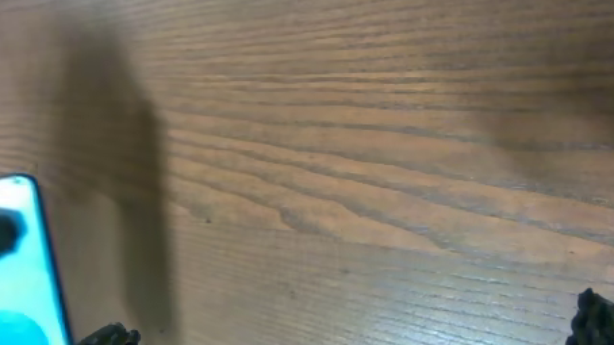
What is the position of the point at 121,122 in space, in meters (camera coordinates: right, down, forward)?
(-0.150, -0.040, 0.368)

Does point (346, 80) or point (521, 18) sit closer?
point (521, 18)

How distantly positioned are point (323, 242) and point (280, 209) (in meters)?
0.036

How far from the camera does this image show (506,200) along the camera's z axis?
0.192 meters

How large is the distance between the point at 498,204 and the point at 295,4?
173mm

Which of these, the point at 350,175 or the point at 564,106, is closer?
the point at 564,106

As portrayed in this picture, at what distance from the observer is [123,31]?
1.251 feet

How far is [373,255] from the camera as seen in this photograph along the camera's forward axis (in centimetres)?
22.6

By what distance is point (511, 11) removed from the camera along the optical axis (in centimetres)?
20.0

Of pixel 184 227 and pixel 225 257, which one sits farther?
pixel 184 227

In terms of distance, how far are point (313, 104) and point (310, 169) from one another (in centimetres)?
3.8

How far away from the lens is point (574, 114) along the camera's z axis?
0.180m

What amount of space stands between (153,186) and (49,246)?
0.290ft

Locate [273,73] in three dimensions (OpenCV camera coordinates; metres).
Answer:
(-0.020, -0.062, 0.280)

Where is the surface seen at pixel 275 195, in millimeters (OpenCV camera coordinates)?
(-19, 14, 268)

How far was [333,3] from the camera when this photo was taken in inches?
10.25

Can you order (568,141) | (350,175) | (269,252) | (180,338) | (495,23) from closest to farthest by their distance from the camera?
(568,141), (495,23), (350,175), (269,252), (180,338)

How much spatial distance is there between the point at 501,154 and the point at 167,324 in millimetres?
247

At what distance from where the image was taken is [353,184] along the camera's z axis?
238 mm

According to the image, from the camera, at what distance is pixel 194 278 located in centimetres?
30.0

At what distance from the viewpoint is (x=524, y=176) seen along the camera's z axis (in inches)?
7.43

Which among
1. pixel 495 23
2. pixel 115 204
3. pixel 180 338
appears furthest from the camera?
pixel 115 204

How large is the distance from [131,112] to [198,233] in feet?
0.409
